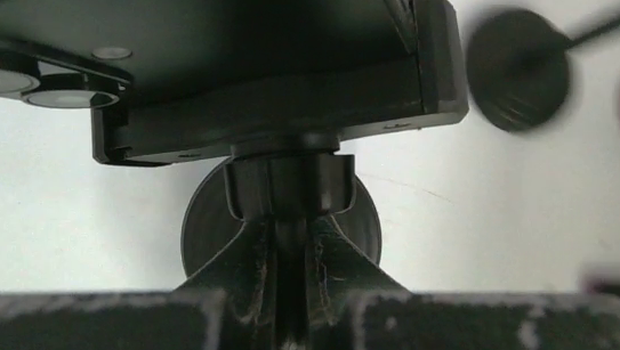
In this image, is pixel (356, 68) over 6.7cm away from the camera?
Yes
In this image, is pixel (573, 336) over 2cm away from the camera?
Yes
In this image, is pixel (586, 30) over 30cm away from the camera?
Yes
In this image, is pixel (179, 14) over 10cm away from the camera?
No
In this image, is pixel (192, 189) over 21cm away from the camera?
Yes
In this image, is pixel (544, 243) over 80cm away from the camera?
No
